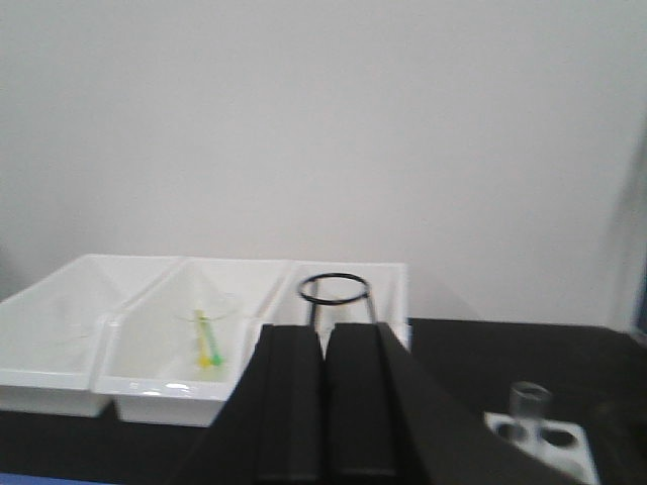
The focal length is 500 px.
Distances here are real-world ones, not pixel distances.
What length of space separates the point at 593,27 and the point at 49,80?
744 mm

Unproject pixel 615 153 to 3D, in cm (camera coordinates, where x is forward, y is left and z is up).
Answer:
(63.9, -37.3, 9.6)

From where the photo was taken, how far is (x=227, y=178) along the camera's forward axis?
0.739 metres

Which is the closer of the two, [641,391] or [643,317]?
[641,391]

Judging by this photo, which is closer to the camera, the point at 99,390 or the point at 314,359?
the point at 314,359

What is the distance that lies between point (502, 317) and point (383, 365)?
0.691 m

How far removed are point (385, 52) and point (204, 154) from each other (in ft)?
0.966

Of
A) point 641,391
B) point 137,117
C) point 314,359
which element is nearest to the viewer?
point 314,359

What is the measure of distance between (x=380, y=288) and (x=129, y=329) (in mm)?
316

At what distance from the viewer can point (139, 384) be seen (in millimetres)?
511

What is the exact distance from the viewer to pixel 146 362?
0.583 metres

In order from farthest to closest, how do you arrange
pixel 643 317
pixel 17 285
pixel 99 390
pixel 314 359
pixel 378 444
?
1. pixel 17 285
2. pixel 643 317
3. pixel 99 390
4. pixel 314 359
5. pixel 378 444

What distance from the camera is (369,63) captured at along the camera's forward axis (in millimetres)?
658

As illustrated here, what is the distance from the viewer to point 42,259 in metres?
0.834

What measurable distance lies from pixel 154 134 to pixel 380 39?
13.88 inches

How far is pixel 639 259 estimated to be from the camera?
2.159 ft

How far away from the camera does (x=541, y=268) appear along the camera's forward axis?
0.701 metres

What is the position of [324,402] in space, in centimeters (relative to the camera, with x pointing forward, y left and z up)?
(8.9, 0.0, -3.1)

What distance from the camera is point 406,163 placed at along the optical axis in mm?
688

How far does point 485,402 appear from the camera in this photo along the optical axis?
1.856 ft

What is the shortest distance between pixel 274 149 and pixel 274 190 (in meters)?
0.061

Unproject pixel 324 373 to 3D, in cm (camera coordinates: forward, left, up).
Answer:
(9.8, 0.0, -2.9)

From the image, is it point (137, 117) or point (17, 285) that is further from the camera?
point (17, 285)
